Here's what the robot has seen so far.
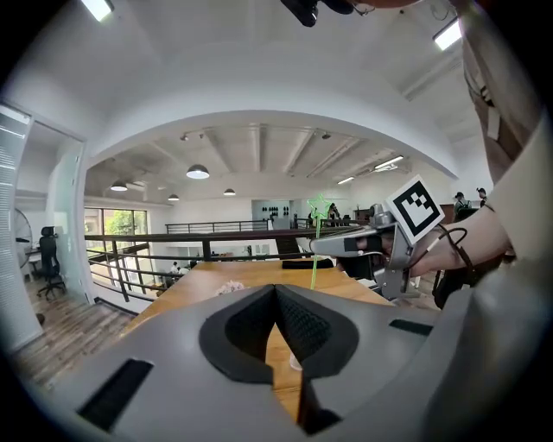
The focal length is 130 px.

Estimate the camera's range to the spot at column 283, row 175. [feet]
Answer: 22.8 feet
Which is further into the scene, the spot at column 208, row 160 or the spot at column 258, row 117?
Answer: The spot at column 208, row 160
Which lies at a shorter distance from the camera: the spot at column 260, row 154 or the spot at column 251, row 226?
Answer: The spot at column 260, row 154
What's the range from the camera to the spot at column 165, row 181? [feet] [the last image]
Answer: 16.4 feet
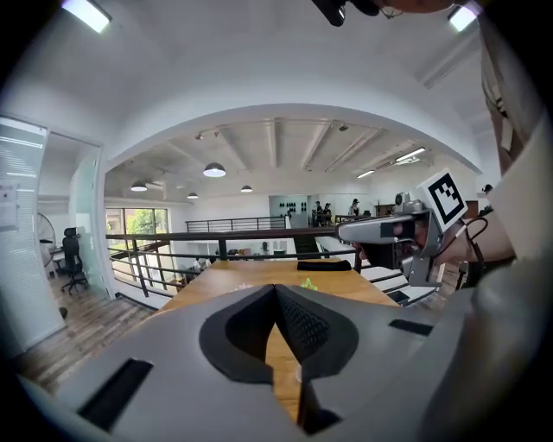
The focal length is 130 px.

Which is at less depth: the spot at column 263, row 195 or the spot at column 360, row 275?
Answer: The spot at column 360, row 275
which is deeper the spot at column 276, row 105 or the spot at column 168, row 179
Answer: The spot at column 168, row 179
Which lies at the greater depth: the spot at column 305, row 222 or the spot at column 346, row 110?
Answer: The spot at column 305, row 222
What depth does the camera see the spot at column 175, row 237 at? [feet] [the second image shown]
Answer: 3.8 feet
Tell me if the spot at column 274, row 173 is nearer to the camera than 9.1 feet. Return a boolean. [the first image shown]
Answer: False
